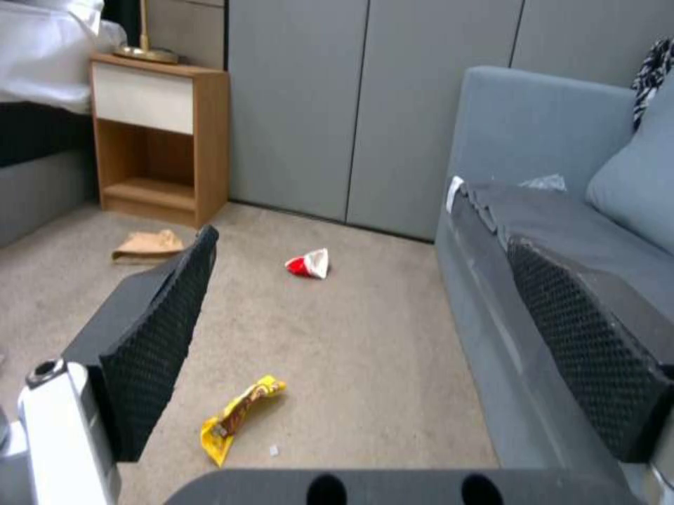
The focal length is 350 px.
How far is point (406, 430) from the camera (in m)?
0.67
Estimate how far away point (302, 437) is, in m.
0.62
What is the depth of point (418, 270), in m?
1.25
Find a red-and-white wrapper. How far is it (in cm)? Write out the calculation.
Location: (309, 265)
Edge pixels: (285, 264), (328, 264)
Size in pixels = 328 − 285 = 43 px
Actual size ≈ 13.8 cm
Distance from the camera = focal length × actual size ÷ size in pixels = 350 × 13.8 ÷ 43 = 112.3 cm
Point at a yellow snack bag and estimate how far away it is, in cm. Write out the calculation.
Location: (218, 430)
Edge pixels: (206, 451), (269, 375)
Size in pixels = √((269 − 206)² + (451 − 375)²) = 99 px
Actual size ≈ 17.5 cm
Distance from the camera = focal length × actual size ÷ size in pixels = 350 × 17.5 ÷ 99 = 61.9 cm
